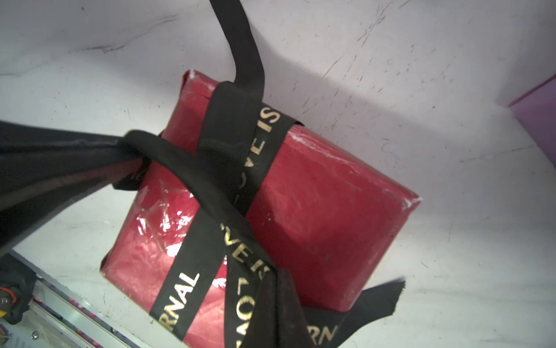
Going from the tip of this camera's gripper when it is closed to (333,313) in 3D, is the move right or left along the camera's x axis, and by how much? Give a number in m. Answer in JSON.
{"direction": "right", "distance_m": 0.029}

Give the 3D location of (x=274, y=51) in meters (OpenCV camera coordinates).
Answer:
(0.000, -0.099, 0.173)

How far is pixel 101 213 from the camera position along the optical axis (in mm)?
222

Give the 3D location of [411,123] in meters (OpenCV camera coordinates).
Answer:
(0.110, -0.035, 0.155)

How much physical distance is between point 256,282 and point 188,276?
0.040m

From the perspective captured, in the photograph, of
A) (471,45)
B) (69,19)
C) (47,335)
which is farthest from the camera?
(47,335)

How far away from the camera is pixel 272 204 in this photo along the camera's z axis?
0.100 meters

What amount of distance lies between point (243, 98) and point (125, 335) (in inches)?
11.46

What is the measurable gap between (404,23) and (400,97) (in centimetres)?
5.3

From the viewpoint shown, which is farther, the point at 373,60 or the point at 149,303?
the point at 373,60

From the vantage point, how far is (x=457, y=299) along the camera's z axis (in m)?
0.156

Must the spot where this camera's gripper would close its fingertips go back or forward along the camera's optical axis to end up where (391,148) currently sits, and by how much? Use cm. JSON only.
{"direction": "forward", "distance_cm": 6.4}

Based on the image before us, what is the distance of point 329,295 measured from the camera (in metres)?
0.098

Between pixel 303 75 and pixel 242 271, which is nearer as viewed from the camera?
pixel 242 271

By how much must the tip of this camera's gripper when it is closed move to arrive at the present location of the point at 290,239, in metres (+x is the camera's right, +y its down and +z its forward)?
(0.007, -0.018, 0.004)

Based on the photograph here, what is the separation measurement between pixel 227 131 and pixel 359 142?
0.115 meters

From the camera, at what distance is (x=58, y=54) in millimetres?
222

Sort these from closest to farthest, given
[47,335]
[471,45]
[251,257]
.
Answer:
[251,257] < [471,45] < [47,335]

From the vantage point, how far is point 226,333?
0.104 m

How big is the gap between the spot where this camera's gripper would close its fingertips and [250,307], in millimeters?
20

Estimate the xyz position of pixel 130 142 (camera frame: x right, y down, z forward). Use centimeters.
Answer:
(-6.4, -1.2, 8.6)

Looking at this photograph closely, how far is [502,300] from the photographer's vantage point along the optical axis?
150mm

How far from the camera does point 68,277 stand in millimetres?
238

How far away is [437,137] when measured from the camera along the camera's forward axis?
0.152 metres

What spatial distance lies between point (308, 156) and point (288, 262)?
0.052m

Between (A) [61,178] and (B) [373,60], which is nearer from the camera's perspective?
(A) [61,178]

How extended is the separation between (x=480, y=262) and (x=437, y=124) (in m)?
0.105
